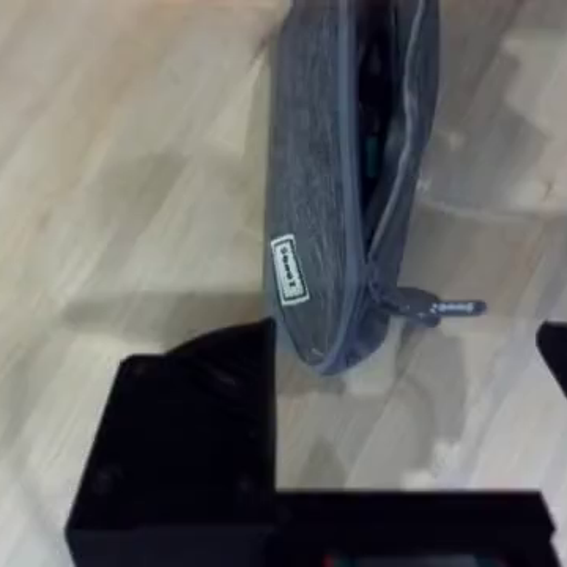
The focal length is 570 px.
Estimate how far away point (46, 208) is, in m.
0.35
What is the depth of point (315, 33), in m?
0.30
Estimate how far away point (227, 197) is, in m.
0.36
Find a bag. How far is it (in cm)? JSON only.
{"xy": [355, 57], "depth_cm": 28.0}
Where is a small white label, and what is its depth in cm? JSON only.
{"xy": [292, 289], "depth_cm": 31.4}
